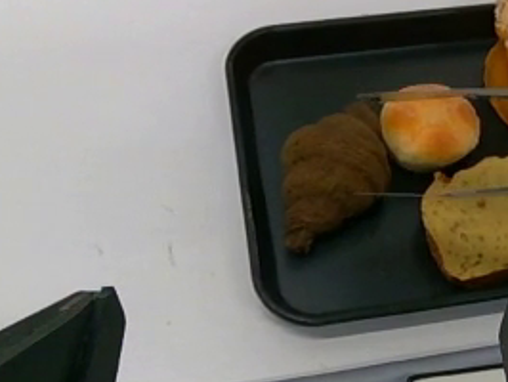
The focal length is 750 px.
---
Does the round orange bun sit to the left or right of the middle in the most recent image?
Right
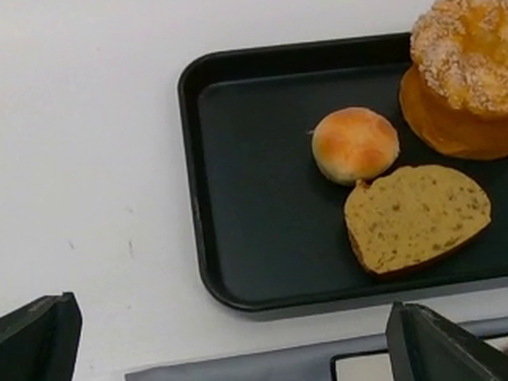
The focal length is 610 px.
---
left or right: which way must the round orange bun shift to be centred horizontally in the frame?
Left
